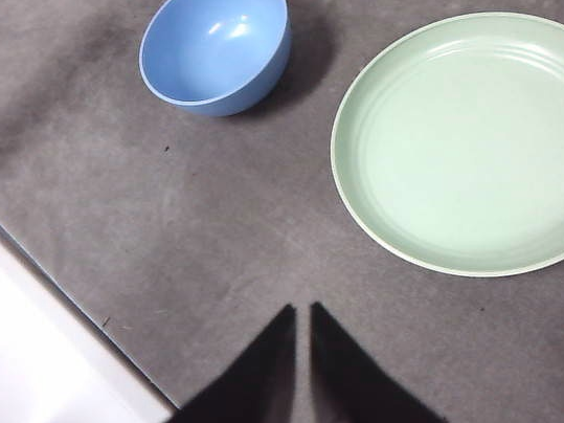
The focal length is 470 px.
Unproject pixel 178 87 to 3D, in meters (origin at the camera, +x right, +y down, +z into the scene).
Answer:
(-0.091, -0.109, 0.418)

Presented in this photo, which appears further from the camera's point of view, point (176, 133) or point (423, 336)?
point (176, 133)

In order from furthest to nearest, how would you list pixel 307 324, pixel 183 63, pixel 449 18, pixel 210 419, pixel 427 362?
pixel 183 63 → pixel 449 18 → pixel 307 324 → pixel 427 362 → pixel 210 419

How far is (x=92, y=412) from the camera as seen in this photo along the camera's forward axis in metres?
0.363

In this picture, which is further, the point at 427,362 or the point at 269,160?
the point at 269,160

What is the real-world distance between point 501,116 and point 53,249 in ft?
1.283

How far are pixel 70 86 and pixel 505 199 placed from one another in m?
0.438

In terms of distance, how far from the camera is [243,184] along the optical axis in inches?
15.46

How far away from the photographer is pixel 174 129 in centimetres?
44.0

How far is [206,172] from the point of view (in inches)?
16.13

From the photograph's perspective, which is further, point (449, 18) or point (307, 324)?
point (449, 18)

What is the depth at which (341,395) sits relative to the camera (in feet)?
0.260

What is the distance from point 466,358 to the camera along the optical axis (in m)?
0.292

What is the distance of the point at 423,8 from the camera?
393 millimetres

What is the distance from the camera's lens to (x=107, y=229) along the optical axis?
42.4 cm

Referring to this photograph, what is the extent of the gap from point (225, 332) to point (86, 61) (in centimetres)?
34.1

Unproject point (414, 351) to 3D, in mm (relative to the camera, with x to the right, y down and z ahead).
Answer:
(86, 91, 304)

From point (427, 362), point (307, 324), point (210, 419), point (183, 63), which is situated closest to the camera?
point (210, 419)

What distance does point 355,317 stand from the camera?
0.324 m

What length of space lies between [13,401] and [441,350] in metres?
0.335

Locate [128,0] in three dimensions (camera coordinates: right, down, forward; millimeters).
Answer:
(-169, -233, 528)

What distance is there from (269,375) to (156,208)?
34.6cm

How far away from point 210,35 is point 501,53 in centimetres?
25.6
